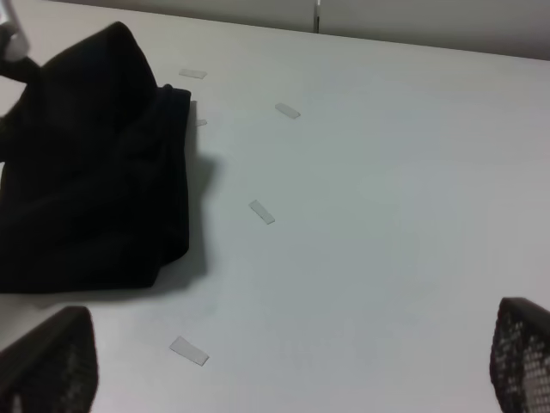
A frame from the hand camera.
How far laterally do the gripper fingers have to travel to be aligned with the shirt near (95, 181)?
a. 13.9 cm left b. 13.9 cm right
a. 13.9 cm left
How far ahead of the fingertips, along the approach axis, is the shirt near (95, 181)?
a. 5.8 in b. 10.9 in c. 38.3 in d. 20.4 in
b. 10.9 in
